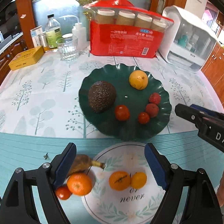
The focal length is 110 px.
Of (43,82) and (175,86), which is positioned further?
(175,86)

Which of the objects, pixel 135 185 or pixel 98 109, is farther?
pixel 98 109

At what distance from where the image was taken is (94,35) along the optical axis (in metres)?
0.296

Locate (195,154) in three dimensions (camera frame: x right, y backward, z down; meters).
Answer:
(0.240, -0.216, 0.118)

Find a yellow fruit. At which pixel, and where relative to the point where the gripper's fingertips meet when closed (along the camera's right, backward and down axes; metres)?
[138, 79], offset (0.074, -0.134, -0.125)

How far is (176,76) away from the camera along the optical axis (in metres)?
0.377

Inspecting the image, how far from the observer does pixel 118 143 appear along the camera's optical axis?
0.723 feet

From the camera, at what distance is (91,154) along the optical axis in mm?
202

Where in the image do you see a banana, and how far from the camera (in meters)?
(82, 163), 0.165 meters

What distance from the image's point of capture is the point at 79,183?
0.142 m

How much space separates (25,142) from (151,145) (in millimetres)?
276

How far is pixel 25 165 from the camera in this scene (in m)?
0.162

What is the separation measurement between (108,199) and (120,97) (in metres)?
0.242

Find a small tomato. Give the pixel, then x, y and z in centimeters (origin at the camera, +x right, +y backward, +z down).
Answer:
(63, 192), at (-8.8, -13.6, 14.6)

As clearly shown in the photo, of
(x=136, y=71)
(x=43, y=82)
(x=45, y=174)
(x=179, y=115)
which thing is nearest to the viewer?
(x=45, y=174)

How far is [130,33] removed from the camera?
0.951 ft

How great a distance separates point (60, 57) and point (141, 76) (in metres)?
0.343

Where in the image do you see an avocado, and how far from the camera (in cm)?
(102, 96), 21.3 cm

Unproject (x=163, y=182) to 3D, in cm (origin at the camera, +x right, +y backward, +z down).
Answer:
(4.1, -6.3, 5.4)

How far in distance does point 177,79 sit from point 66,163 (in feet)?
1.511

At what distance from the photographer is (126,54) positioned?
1.258 feet
